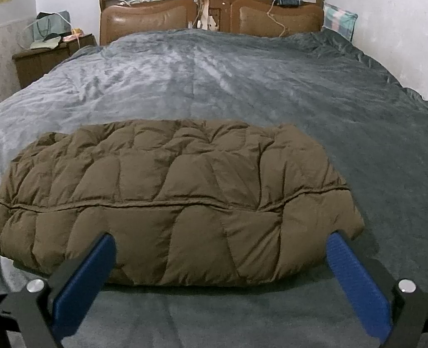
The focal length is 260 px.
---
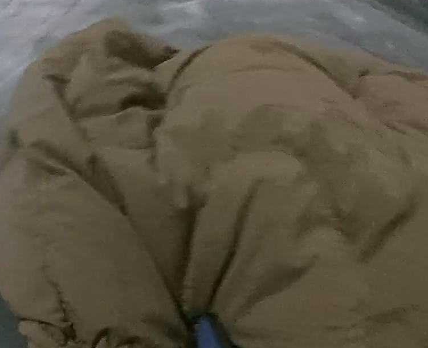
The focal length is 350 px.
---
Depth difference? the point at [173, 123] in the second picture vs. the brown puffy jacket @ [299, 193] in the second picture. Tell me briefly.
Estimated 0.02 m.

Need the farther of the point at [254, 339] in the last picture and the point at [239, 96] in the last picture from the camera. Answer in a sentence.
It's the point at [239, 96] in the last picture.

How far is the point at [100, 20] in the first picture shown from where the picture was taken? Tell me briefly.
1.87 m.

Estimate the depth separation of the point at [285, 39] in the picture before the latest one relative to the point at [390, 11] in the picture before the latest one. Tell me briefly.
0.65 m, approximately.

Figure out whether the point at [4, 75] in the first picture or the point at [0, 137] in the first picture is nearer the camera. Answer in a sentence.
The point at [0, 137] in the first picture is closest.

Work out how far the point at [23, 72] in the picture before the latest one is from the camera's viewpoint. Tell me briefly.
Looks like 1.69 m.

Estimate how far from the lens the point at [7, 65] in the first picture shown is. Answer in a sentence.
Its depth is about 1.55 m.

